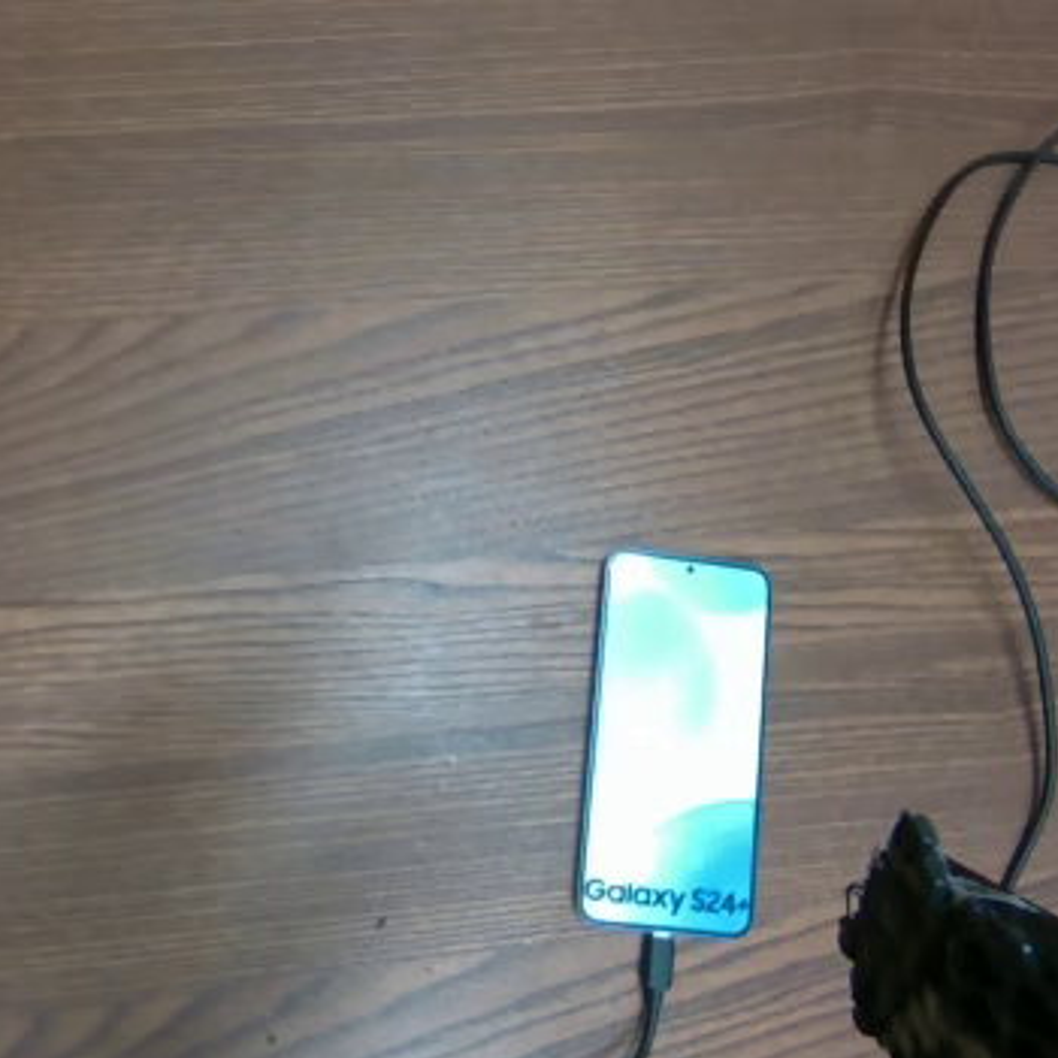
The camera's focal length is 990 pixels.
The estimated length of the phone at (669, 835) is 6 inches.
The real width of the phone at (669, 835) is roughly 3 inches.
